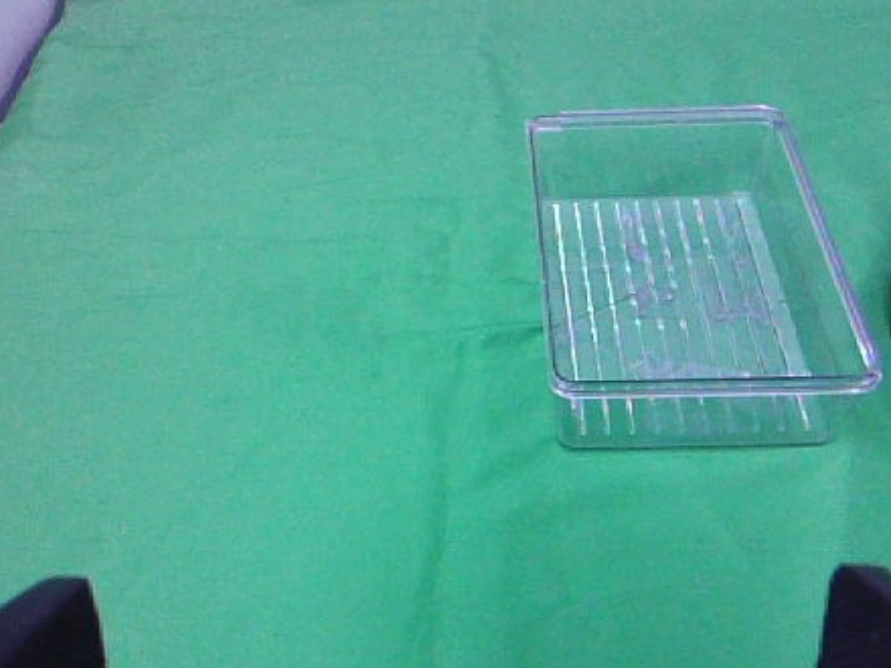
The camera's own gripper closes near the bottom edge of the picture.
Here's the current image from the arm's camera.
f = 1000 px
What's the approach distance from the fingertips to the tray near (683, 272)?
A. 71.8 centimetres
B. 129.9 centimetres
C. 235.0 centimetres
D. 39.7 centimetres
D
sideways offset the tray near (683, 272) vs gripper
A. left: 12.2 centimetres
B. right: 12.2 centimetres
B
